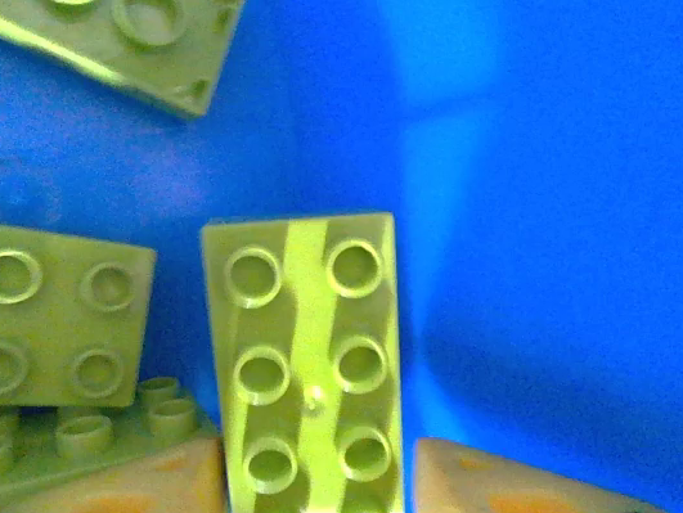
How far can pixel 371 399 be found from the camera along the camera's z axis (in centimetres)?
8.3

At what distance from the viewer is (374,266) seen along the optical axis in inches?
3.12

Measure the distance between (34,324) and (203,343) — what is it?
0.129 feet

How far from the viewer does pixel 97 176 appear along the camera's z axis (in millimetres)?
106

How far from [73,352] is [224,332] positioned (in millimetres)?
32

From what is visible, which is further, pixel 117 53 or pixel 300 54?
pixel 300 54

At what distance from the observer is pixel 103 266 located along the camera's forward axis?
0.09 meters

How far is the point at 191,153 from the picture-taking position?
115 mm

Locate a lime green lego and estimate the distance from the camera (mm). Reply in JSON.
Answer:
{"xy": [308, 390], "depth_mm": 81}

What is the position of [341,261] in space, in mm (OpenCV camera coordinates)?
(0, 1, 79)

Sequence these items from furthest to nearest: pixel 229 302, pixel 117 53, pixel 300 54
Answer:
1. pixel 300 54
2. pixel 117 53
3. pixel 229 302

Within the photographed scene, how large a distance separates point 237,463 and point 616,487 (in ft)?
0.19

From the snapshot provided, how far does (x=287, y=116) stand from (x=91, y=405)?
0.08 meters

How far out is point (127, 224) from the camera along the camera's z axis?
0.359ft

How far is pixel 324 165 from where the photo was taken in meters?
0.12

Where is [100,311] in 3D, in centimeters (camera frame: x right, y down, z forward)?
(-4.3, 1.0, 8.8)

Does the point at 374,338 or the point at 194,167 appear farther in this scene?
the point at 194,167

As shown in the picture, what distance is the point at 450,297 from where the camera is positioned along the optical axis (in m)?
0.10
